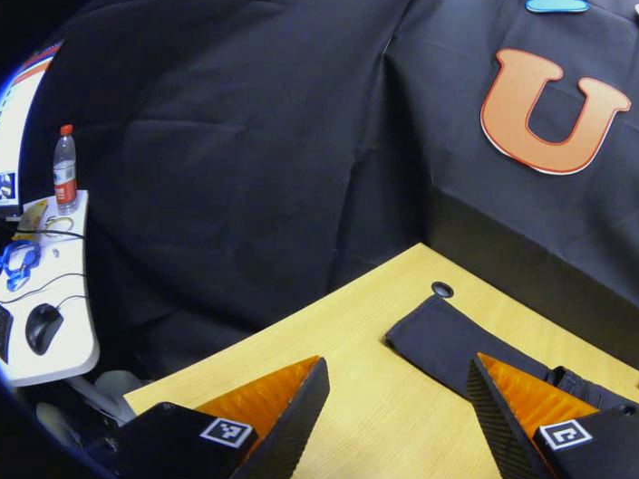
distance camera the spot at x=507, y=80
1) 27.8 cm 2) 11.3 cm 3) 43.6 cm 4) 17.8 cm
-> 3
distance from camera to the spot at x=217, y=345?
1) 135.7 cm 2) 326.5 cm 3) 87.5 cm 4) 210.5 cm
-> 3
Is the jeans at x=435, y=338 more than 28 cm from where the picture was taken?
1) Yes 2) No
-> 1
distance from camera to the table at x=441, y=289?
1) 83.7 cm 2) 54.4 cm
-> 2
Quick sanity check: the spot at x=324, y=437 more than 42 cm out from the camera?
1) No 2) Yes
-> 1
Need depth of the spot at x=413, y=176 from the camera.
1) 32.3 cm 2) 67.6 cm
-> 2
How far is the spot at x=413, y=176 away from the jeans at x=435, y=338?
1) 45.4 cm 2) 29.6 cm
-> 1
